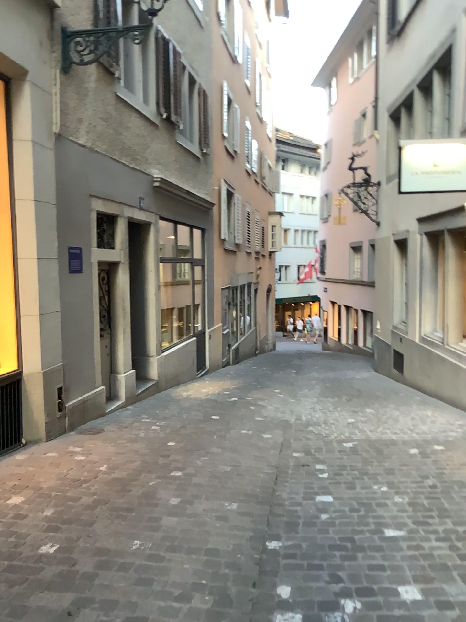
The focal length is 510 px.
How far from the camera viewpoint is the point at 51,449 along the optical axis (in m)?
4.50

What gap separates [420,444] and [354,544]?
7.15 ft

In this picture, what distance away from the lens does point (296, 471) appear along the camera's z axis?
411 centimetres

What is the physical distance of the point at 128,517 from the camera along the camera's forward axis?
10.3 ft

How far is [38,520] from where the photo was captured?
3.08 m

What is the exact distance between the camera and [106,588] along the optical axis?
2.38 m

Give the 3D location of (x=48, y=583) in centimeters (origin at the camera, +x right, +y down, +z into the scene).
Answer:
(-86, 131, 241)

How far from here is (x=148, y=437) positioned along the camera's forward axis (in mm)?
4949

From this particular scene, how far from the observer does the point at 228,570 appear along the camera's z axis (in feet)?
8.44

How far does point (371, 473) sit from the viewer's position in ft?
13.1

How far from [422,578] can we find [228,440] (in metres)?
2.66

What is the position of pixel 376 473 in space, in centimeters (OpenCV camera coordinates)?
(112, 132, 400)

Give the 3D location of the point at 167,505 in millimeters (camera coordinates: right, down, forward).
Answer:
(-419, 1306, 3342)

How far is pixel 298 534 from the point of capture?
299cm
